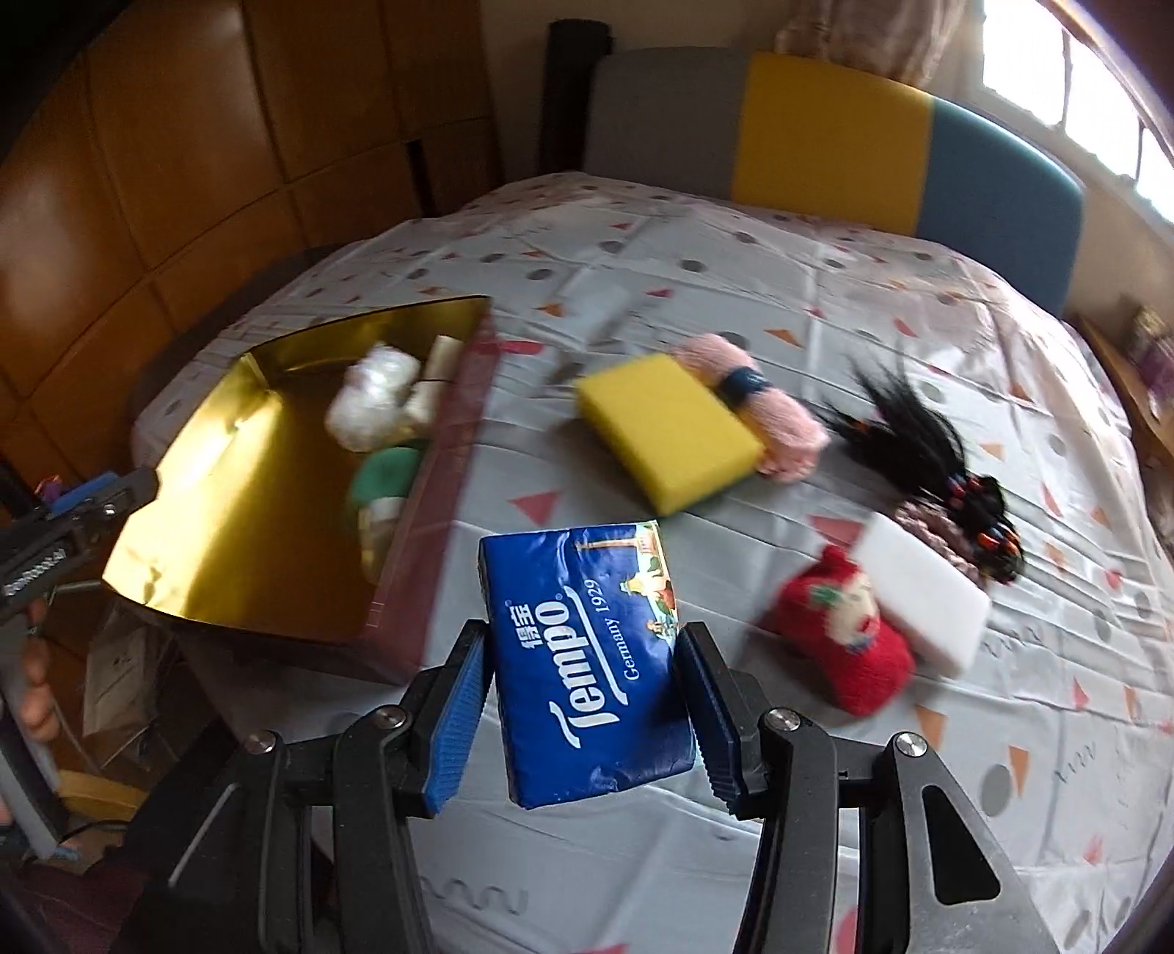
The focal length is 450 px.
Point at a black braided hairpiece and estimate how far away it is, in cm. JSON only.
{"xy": [915, 448], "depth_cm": 23.8}
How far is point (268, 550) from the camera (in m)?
0.254
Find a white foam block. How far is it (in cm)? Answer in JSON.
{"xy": [939, 610], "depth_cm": 18.4}
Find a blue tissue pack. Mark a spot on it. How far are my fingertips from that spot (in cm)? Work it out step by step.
Where the fingertips would meet: at (587, 637), depth ≈ 12.9 cm
Blue tissue pack: at (580, 604), depth ≈ 11.3 cm
Forward = object depth - fingertip depth = 11.3 - 12.9 = -1.6 cm
Right of the fingertips ≈ -0.2 cm
Down from the fingertips ≈ -1.3 cm
Distance = √(forward² + right² + down²) = √((-1.6)² + (-0.2)² + (-1.3)²) = 2.1 cm
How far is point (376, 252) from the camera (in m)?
0.596
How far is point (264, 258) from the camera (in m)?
0.735
